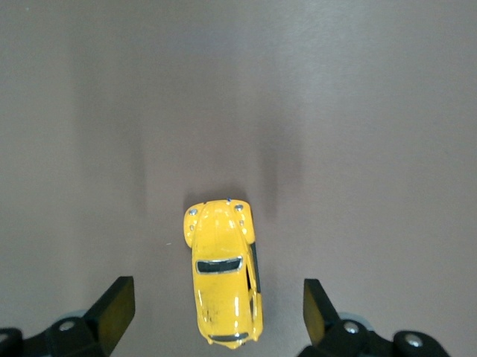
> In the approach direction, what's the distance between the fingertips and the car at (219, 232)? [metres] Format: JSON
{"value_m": 0.023}
